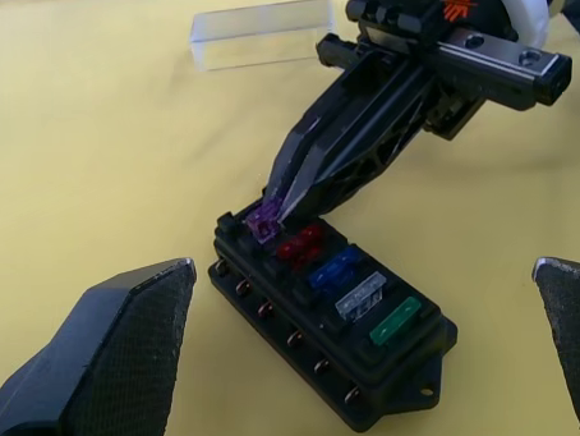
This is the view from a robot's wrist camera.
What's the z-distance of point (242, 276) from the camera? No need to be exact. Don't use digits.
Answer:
One hundred ninety-six millimetres.
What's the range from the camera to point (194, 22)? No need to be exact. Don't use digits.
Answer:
Three hundred fifty-three millimetres.
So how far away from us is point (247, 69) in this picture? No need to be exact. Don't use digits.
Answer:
Three hundred twenty-six millimetres.
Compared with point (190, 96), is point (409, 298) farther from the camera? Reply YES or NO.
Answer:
NO.
